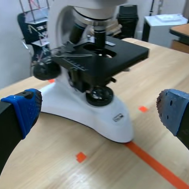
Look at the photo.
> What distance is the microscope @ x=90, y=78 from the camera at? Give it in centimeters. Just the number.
24.1
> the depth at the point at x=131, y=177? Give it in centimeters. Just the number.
29.0
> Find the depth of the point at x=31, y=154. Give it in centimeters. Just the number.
33.0
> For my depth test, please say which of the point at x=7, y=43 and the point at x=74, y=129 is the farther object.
point at x=7, y=43
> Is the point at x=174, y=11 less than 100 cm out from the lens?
no
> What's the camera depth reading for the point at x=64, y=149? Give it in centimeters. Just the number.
33.9
